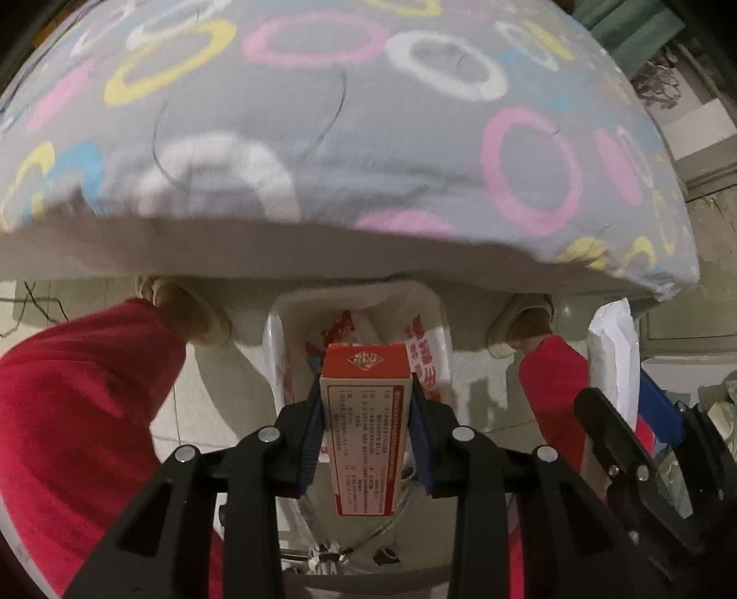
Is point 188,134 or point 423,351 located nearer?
point 188,134

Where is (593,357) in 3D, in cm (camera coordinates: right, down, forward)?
(10.3, 2.2, 9.6)

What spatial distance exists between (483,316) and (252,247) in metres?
0.568

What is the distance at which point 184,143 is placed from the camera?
10.2 centimetres

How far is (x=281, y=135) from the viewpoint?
116 millimetres

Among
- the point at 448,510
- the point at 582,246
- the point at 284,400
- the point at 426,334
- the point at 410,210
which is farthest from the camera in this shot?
the point at 448,510

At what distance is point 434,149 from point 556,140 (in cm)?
13.5

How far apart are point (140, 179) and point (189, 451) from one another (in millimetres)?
132

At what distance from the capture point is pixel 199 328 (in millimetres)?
437

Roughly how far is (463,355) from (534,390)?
0.205 meters

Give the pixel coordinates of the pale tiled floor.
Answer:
[202, 406]

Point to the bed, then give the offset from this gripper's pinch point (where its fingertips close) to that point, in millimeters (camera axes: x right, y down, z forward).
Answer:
(349, 120), offset (-8, -133, -7)

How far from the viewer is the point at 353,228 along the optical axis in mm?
147

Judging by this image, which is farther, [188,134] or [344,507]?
[344,507]

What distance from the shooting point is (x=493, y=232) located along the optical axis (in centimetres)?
15.3

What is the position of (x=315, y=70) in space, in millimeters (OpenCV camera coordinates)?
(-29, -139, 119)

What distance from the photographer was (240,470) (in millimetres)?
60

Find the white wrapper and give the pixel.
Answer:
[615,355]

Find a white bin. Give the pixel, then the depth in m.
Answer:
[438,303], 0.369 m

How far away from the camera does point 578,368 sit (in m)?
0.354

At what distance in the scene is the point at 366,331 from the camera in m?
0.528
